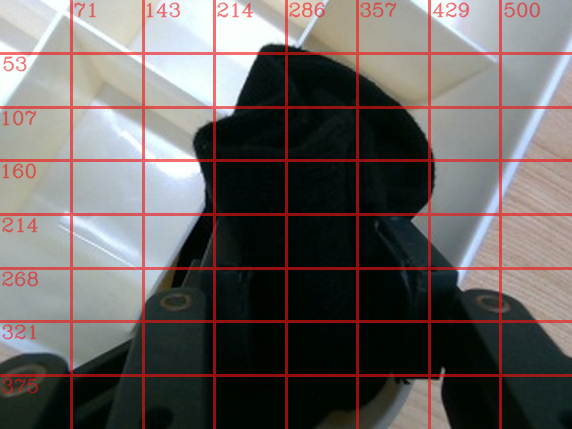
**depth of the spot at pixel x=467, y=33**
166 mm, roughly.

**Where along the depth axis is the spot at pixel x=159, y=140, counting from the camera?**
About 148 mm.

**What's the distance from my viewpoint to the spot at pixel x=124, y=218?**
The camera is 146 mm from the spot at pixel x=124, y=218.

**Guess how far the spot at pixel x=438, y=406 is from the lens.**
173 mm or so.

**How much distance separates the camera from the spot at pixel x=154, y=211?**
Roughly 148 mm.

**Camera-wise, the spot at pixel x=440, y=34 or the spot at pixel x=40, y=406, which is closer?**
I'd say the spot at pixel x=40, y=406.

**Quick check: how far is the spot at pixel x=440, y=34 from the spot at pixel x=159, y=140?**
Around 105 mm, point to point.

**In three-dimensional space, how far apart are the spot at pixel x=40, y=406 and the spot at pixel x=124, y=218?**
I'd say 104 mm.

